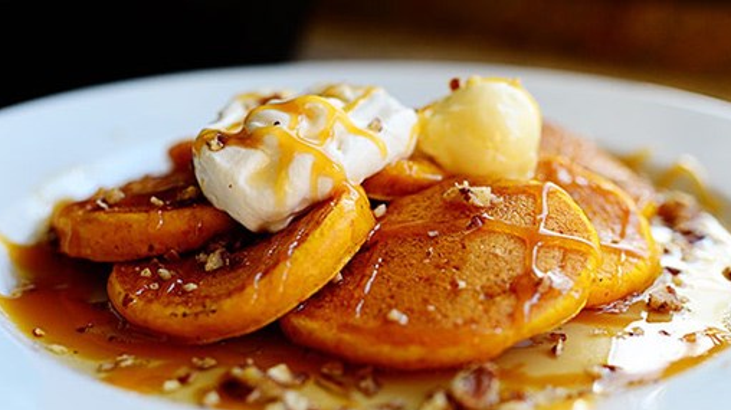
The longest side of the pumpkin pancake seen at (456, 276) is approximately 80 millimeters.
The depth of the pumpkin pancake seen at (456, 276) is 385 millimeters.
